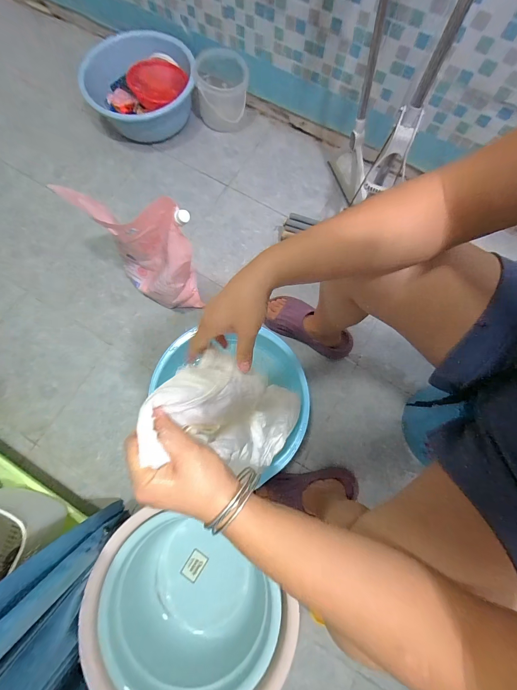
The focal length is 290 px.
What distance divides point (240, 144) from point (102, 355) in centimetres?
82.4

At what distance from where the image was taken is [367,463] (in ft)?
2.400

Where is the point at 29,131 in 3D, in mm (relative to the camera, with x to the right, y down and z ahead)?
(-778, -728, 983)

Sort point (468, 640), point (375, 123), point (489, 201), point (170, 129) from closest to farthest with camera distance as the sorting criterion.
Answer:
point (468, 640) < point (489, 201) < point (375, 123) < point (170, 129)

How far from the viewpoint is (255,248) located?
0.866m

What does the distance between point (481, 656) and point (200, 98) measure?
48.18 inches

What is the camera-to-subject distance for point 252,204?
916 millimetres

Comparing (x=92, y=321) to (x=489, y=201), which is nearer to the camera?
(x=489, y=201)

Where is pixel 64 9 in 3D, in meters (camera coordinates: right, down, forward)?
(-0.773, -1.334, 1.142)

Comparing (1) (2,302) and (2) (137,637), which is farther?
(1) (2,302)

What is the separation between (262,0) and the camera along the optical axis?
74.9 centimetres

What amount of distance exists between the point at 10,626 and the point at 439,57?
0.997 m

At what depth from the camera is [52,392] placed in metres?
0.770

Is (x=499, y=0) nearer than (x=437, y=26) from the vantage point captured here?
Yes

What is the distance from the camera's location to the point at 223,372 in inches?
13.00

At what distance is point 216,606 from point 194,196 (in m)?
1.096

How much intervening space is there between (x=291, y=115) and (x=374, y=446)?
41.31 inches

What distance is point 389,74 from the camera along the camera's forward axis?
2.372ft

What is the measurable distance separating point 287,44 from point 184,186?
0.473m

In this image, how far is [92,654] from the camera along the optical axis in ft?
1.827

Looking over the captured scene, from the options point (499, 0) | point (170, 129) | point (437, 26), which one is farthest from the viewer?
point (170, 129)

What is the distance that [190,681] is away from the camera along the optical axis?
0.551m

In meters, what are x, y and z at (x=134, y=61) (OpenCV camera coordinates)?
(-0.414, -0.950, 0.965)
